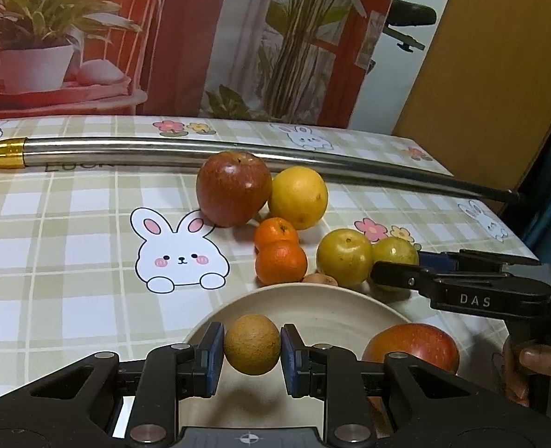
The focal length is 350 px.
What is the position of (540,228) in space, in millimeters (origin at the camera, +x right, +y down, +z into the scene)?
(560, -1, 572)

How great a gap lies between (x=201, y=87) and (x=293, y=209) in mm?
438

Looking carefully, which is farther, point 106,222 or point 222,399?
point 106,222

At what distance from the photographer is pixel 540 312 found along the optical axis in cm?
15.2

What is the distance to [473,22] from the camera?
1.674 feet

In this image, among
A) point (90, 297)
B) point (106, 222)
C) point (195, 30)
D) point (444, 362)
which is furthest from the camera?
point (195, 30)

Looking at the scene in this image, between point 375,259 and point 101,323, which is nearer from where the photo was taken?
point 101,323

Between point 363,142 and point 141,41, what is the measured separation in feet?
1.349

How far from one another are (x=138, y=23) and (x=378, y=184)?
17.90 inches

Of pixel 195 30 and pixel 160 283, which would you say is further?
pixel 195 30

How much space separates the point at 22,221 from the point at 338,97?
700 mm

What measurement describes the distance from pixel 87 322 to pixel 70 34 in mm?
495

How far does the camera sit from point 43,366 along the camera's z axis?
14.5cm

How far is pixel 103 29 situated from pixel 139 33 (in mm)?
62

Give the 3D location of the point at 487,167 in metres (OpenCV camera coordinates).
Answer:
(0.438, -0.121, 0.610)

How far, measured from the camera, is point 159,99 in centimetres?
58.5

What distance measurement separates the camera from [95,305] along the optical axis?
18.9cm

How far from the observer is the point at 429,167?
1.847ft

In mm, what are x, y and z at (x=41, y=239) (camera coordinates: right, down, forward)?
(-171, 9, 213)

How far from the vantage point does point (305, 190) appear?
27.8cm

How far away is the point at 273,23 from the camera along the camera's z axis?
57.8 cm

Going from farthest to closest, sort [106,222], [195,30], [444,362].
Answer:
[195,30] → [106,222] → [444,362]

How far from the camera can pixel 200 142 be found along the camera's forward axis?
0.333 m
